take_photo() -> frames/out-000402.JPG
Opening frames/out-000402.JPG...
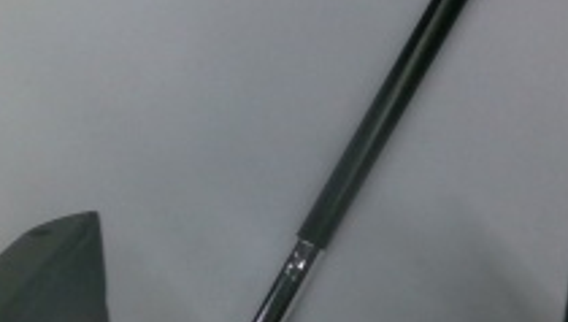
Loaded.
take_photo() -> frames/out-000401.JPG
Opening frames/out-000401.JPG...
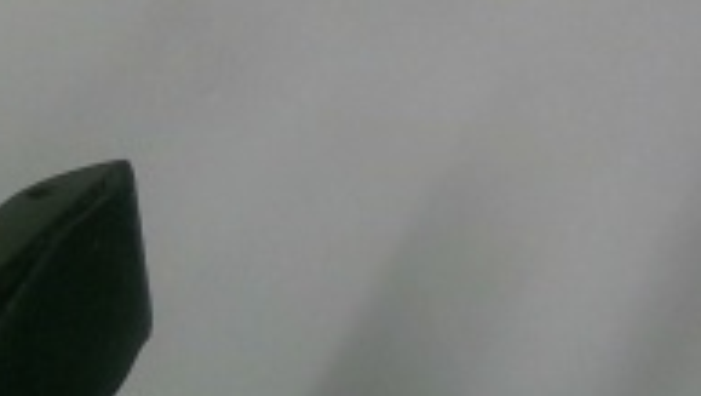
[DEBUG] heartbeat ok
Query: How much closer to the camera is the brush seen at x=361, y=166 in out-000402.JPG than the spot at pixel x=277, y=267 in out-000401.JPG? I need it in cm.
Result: 4.1 centimetres
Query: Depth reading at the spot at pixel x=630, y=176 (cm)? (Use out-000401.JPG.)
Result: Approx. 18.3 centimetres
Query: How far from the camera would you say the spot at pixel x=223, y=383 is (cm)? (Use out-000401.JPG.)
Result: Approx. 16.4 centimetres
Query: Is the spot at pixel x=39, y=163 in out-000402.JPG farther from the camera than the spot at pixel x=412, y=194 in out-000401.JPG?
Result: No
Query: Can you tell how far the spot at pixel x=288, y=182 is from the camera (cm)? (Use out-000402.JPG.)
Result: Approx. 13.9 centimetres
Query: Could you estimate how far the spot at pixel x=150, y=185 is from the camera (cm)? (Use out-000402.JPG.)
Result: Approx. 14.3 centimetres
